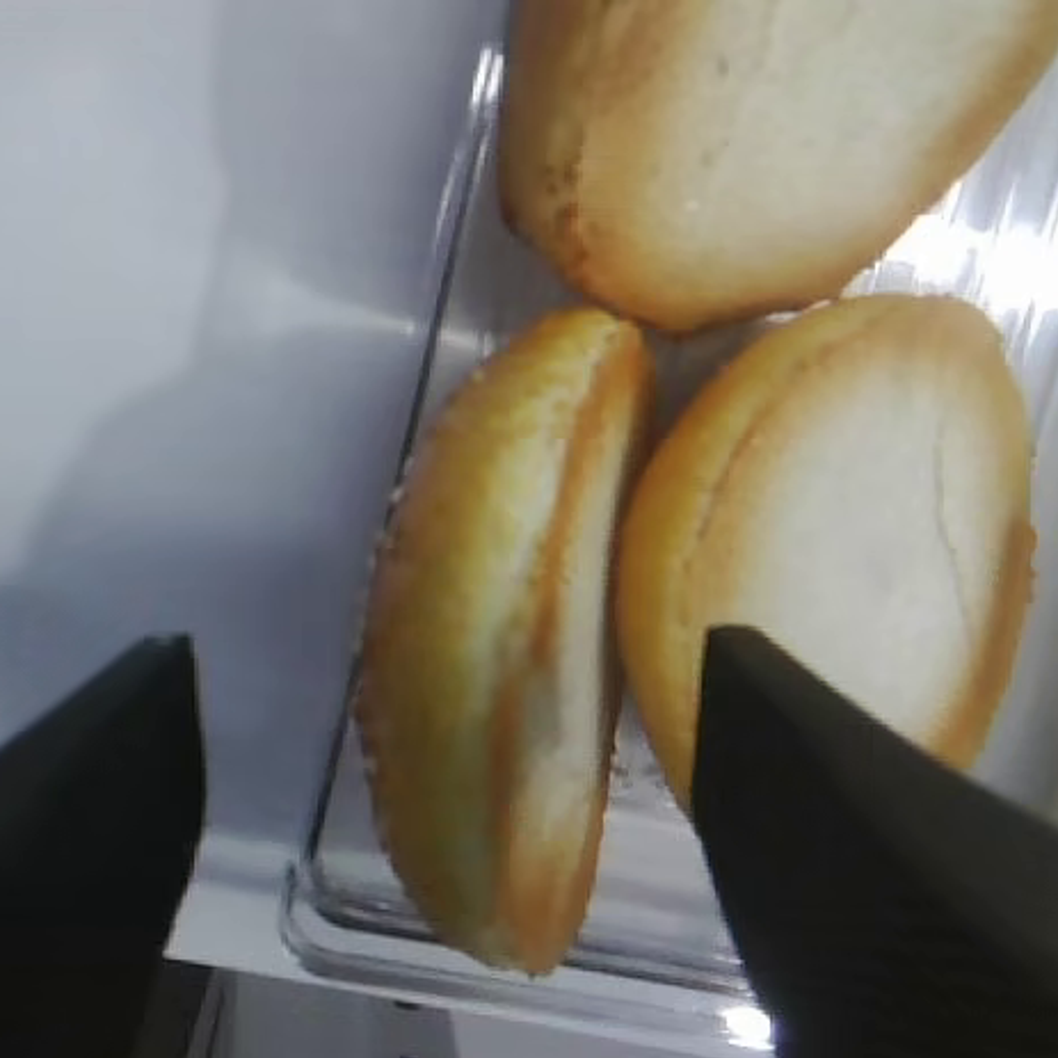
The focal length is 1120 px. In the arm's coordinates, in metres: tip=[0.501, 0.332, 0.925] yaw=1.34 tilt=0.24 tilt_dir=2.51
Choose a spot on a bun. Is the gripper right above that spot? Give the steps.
Bun: pixel (490, 661)
Spot straight below the gripper: (440, 726)
Gap right in the image ≈ 0.006 m
Gap up in the image ≈ 0.008 m
Image right, in the arm's axes = (cos(yaw), sin(yaw)) = (cos(1.34), sin(1.34)) = (0.229, 0.973)
Image up, in the arm's axes = (-sin(yaw), cos(yaw)) = (-0.973, 0.229)
Move = gap right × image right + gap up × image up = 0.006 × (0.229, 0.973) + 0.008 × (-0.973, 0.229) = (-0.006, 0.008) m
Goal = tip + move = (0.501, 0.332) + (-0.006, 0.008) = (0.495, 0.340) m
Distance to move = √((-0.006)² + 0.008²) = 0.010 m
Lined up (within 0.02 m)? 0.010 < 0.02, so yes
